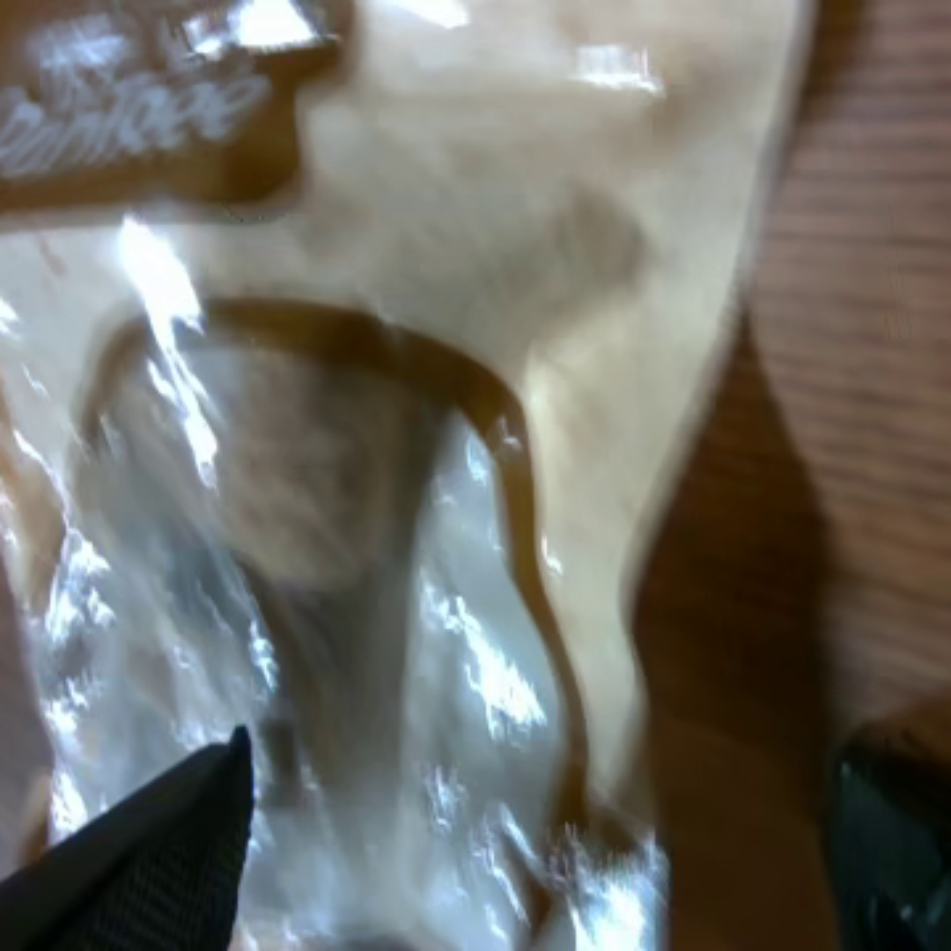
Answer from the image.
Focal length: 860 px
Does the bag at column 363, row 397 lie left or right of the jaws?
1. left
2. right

1

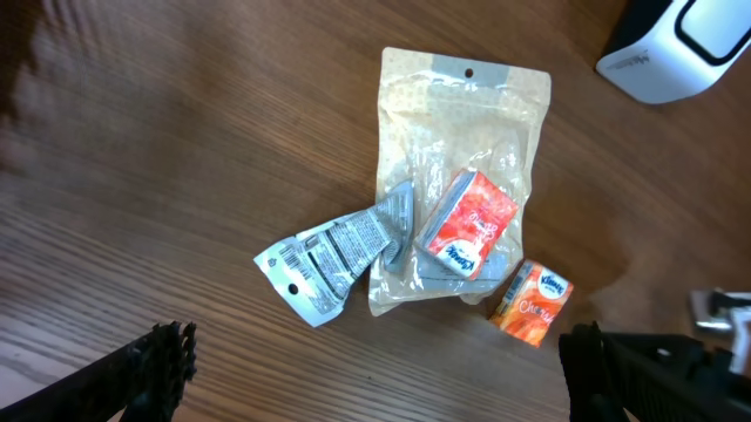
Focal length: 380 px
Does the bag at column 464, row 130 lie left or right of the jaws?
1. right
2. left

1

